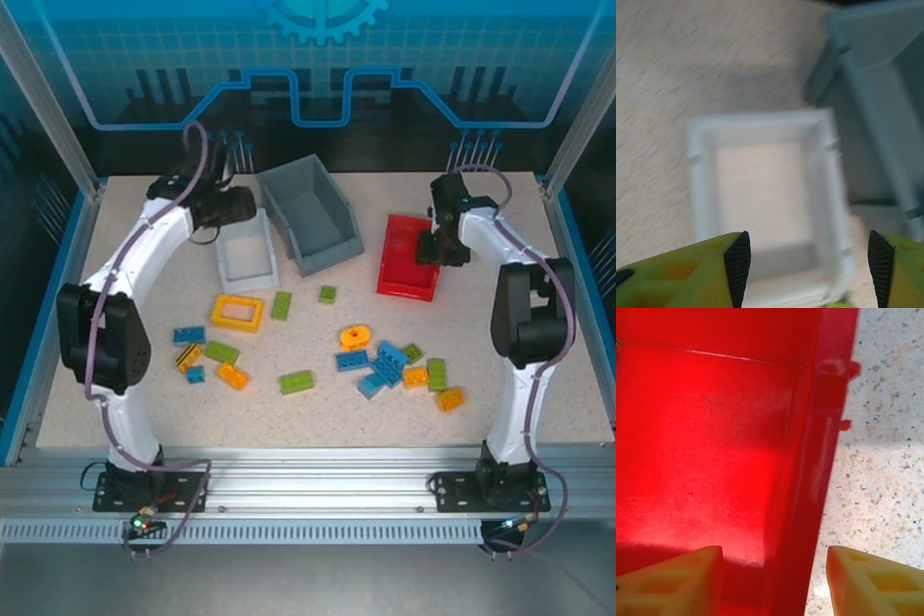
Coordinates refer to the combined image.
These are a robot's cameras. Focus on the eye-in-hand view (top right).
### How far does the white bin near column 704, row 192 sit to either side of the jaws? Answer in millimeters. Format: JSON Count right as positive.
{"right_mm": -85}

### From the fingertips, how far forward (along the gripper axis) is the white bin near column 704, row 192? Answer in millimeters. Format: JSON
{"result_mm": 95}

